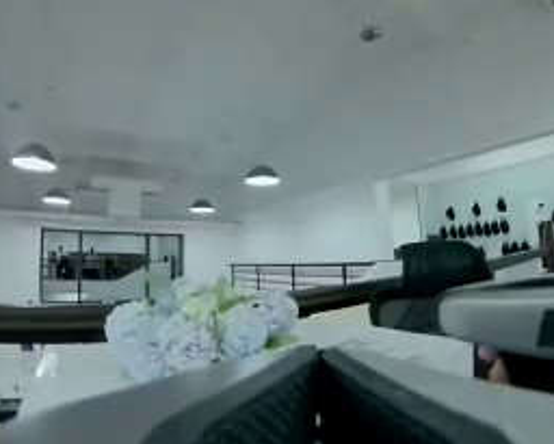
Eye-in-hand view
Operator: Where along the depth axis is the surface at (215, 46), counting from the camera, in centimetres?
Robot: About 362.5 centimetres
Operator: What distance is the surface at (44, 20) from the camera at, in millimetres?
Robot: About 2852 millimetres
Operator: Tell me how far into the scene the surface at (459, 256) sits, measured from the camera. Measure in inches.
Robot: About 38.1 inches
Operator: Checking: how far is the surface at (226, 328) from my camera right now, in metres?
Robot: About 0.260 metres
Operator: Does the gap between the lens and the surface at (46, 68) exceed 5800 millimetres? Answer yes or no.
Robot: No
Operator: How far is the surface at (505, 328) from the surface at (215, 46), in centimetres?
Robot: About 419.8 centimetres
